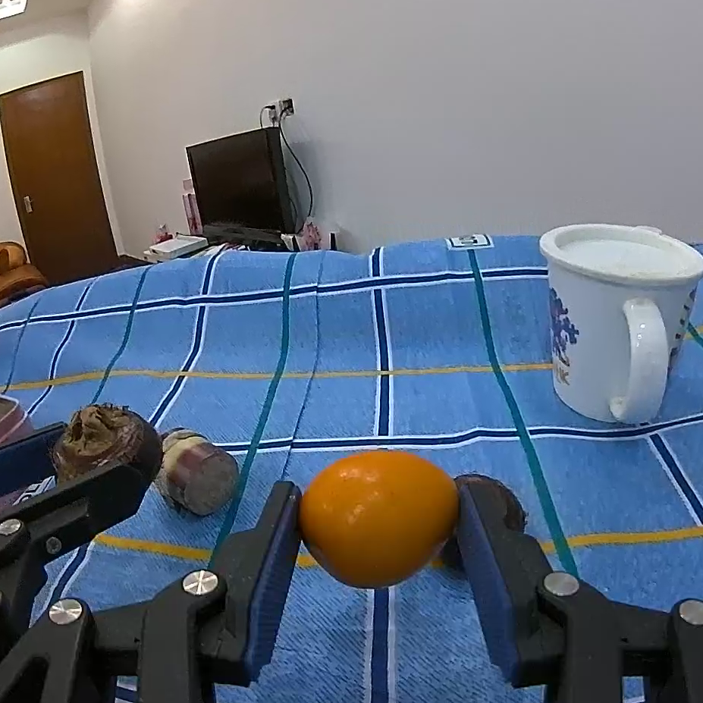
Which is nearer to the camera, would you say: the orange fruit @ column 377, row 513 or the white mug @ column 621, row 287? The closer one is the orange fruit.
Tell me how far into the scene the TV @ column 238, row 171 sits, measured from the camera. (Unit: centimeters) The TV @ column 238, row 171 sits about 180.7 cm away.
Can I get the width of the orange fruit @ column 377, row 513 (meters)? Around 0.037 m, I'd say.
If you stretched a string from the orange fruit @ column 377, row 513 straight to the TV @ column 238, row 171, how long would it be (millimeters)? I'd say 2017 mm.
